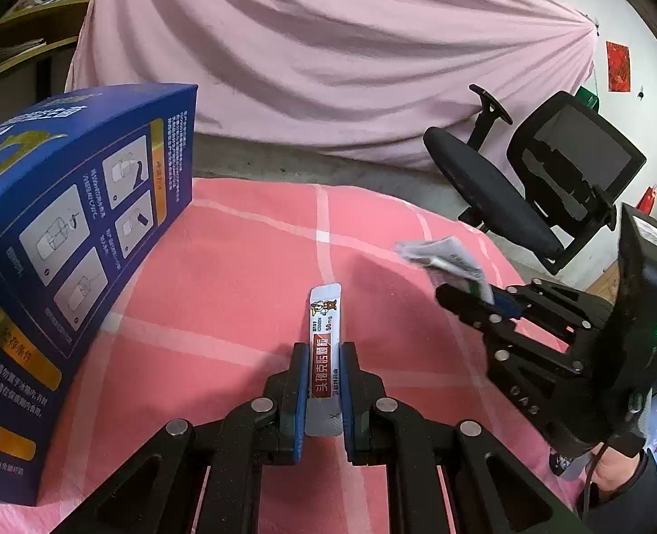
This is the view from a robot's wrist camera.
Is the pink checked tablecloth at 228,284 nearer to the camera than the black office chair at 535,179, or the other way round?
Looks like the pink checked tablecloth.
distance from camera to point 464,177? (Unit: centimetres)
Around 58.2cm.
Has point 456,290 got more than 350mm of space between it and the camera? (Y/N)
N.
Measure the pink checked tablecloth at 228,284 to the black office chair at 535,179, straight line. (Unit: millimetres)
It comes to 1062mm.
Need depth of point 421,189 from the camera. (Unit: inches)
About 45.3in.
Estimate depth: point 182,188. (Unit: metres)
0.133m, roughly.
